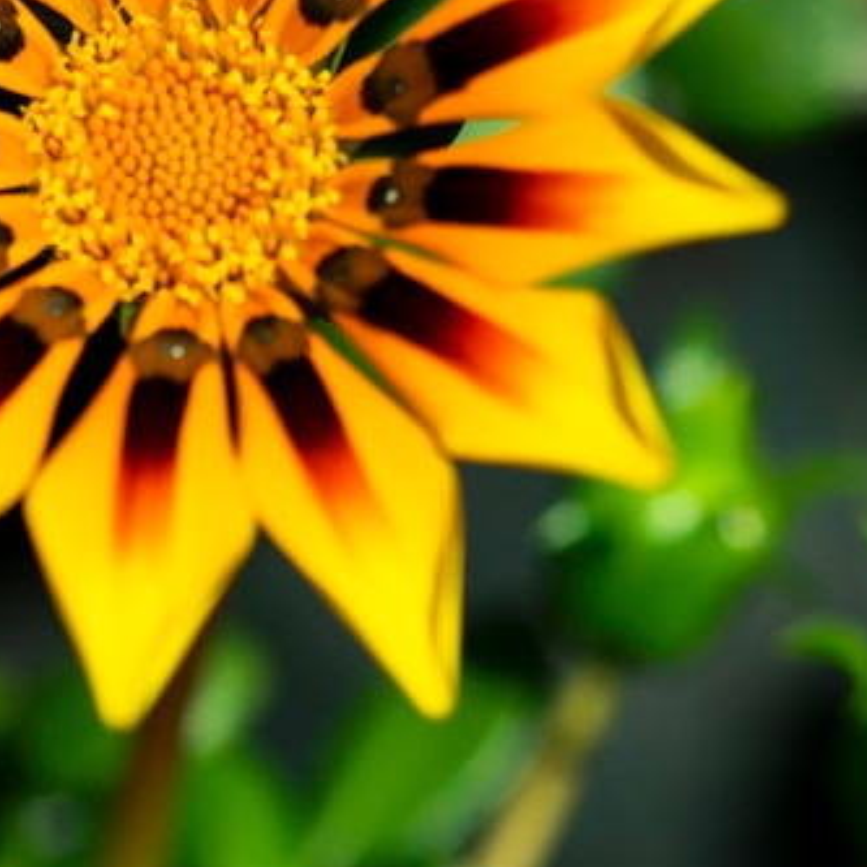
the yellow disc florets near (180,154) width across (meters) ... 0.020
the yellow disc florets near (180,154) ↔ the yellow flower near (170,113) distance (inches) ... 0.1
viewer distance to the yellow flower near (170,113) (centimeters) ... 25.1
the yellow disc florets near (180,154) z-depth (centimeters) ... 25.0
